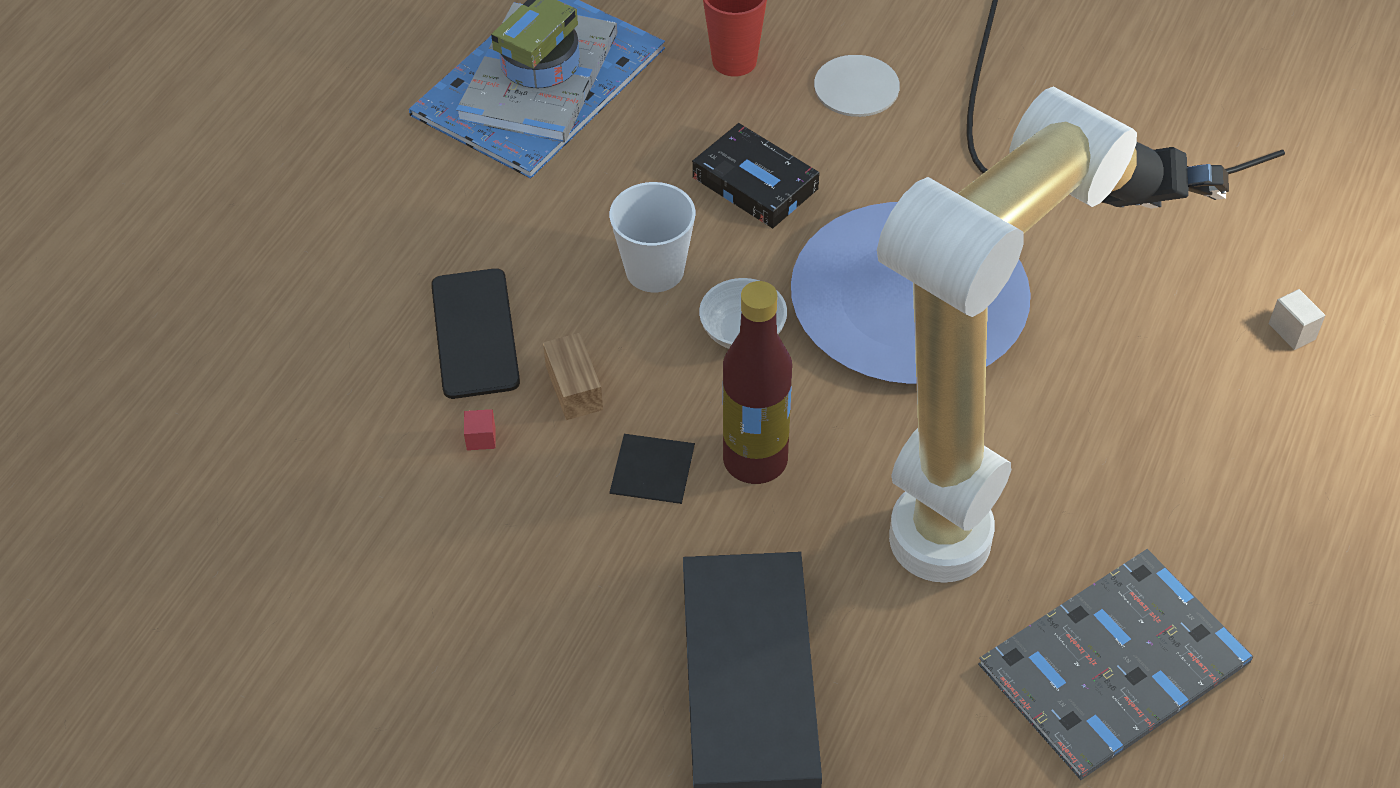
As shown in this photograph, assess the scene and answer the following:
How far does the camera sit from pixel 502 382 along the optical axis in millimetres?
1769

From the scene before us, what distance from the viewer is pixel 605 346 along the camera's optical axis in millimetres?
1805

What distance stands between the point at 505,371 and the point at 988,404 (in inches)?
18.00

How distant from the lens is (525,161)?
1941 millimetres

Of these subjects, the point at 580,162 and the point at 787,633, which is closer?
the point at 787,633

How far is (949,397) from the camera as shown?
1.419 metres

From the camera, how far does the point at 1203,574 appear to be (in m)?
1.643

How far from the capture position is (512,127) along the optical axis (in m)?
1.966

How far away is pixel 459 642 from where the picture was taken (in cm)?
160.9

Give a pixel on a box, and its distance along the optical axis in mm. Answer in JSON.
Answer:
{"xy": [755, 175], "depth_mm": 1904}

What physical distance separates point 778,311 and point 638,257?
0.145m

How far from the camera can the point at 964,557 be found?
161.5 cm

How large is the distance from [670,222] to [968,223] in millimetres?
628

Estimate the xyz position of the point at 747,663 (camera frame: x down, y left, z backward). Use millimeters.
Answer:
(224, -40, -1557)

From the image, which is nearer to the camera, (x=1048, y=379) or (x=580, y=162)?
(x=1048, y=379)

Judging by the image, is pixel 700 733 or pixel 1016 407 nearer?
pixel 700 733

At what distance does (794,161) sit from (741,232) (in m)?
0.095

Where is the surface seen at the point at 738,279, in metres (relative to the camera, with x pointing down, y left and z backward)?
(-0.111, -0.037, -1.815)
